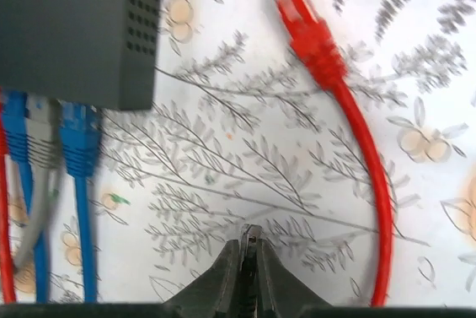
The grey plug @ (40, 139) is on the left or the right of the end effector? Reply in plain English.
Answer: I'd say left.
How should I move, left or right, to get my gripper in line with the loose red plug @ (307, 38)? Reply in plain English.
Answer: Pretty sure it's right.
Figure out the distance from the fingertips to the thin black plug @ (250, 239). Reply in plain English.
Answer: Distance is 0.5 cm.
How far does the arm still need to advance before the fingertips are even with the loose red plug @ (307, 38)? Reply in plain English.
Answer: Something like 3.6 cm.
